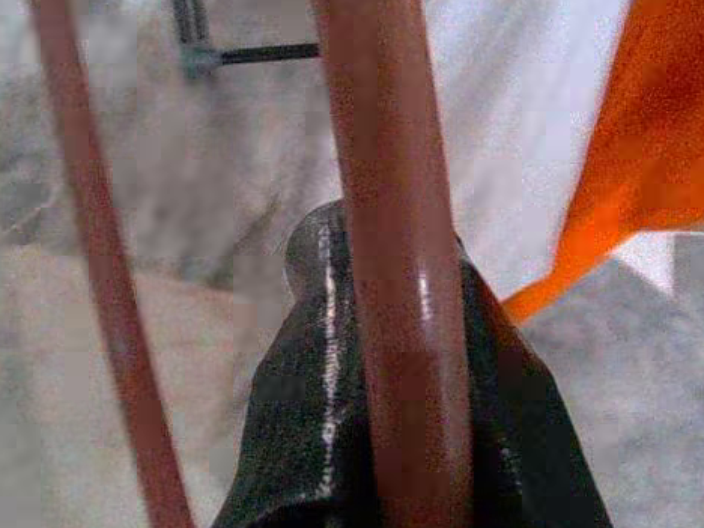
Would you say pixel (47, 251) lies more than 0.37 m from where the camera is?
Yes
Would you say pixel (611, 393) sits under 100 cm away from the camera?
Yes
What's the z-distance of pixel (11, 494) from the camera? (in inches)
27.4 in
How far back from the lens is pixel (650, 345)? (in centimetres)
85.8 cm
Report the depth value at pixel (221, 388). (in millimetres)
764 mm
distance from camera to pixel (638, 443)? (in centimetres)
80.3 cm
